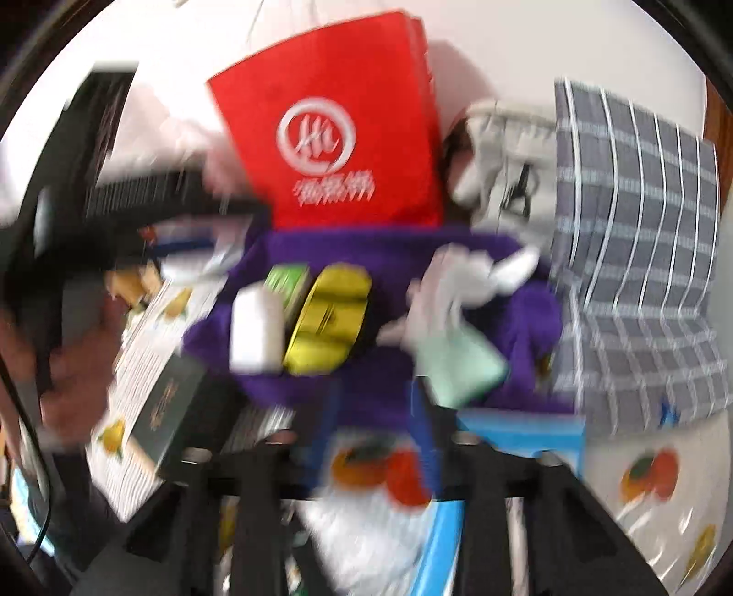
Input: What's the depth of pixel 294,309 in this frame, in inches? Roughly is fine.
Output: about 11in
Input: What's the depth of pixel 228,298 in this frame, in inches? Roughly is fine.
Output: about 12in
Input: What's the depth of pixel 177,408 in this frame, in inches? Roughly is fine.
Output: about 8in
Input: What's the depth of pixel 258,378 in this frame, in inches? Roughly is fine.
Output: about 9in
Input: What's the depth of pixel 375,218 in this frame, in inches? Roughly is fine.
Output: about 12in
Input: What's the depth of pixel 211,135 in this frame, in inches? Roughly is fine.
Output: about 15in
